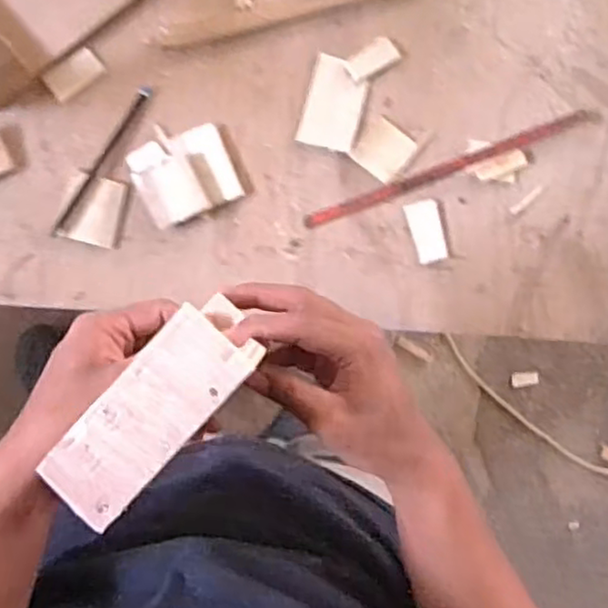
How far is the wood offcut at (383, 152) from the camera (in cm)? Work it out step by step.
Edges: (360, 131), (408, 168)
Actual span parallel to the image plane ≈ 6.0 cm
Span in pixels = √((408 − 360)² + (168 − 131)²) = 61 px
Focal length ≈ 670 px
Distance = focal length × actual span / span in pixels = 670 × 6.0 / 61 = 65.9 cm
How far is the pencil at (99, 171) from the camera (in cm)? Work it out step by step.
Edges: (147, 87), (55, 237)
Actual span parallel to the image plane ≈ 16.5 cm
Span in pixels = √((147 − 55)² + (237 − 87)²) = 176 px
Distance = focal length × actual span / span in pixels = 670 × 16.5 / 176 = 62.8 cm
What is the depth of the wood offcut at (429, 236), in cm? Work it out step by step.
Edges: (418, 200), (437, 264)
Actual span parallel to the image plane ≈ 6.6 cm
Span in pixels = √((437 − 418)² + (264 − 200)²) = 67 px
Distance = focal length × actual span / span in pixels = 670 × 6.6 / 67 = 66.0 cm
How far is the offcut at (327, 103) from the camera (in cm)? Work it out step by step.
Edges: (343, 59), (319, 149)
Actual span parallel to the image plane ≈ 9.2 cm
Span in pixels = √((343 − 319)² + (149 − 59)²) = 93 px
Distance = focal length × actual span / span in pixels = 670 × 9.2 / 93 = 66.3 cm
